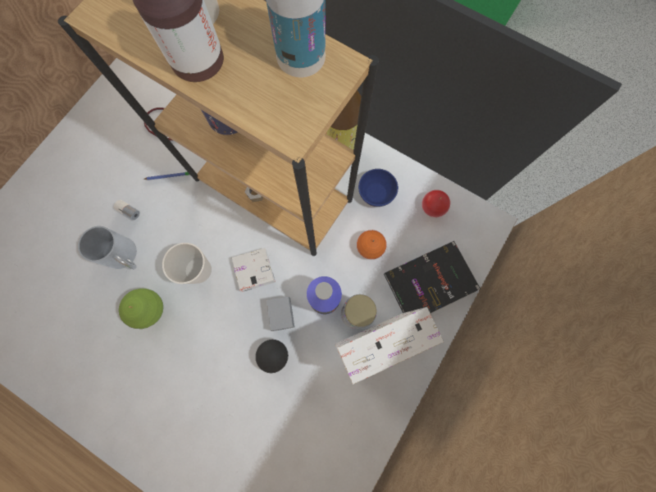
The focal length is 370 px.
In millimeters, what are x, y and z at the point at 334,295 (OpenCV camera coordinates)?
(11, 90, 676)

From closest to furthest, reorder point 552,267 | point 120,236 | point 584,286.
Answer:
point 584,286 → point 552,267 → point 120,236

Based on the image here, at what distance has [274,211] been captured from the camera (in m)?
0.85

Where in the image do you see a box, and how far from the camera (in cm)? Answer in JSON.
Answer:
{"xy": [388, 343], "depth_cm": 58.5}

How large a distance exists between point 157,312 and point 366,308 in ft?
1.40

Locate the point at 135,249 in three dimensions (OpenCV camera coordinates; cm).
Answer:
(-43.2, 0.8, 83.6)

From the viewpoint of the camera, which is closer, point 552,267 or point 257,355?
point 552,267

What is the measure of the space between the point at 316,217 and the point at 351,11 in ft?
1.85

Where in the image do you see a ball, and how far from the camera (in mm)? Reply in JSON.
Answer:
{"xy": [271, 356], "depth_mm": 725}

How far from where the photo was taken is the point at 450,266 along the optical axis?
0.82 m

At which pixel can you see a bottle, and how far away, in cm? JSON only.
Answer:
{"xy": [324, 294], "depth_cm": 64.7}

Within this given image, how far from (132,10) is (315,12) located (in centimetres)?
24.6

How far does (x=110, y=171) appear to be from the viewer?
0.88 m

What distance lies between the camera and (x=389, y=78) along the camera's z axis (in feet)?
3.62

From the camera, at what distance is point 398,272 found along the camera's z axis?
0.81 meters

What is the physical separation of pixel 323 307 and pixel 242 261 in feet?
0.76

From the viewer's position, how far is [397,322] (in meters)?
0.59

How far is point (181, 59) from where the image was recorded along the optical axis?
380mm

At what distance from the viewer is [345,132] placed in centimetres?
75.1

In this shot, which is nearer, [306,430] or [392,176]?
[306,430]
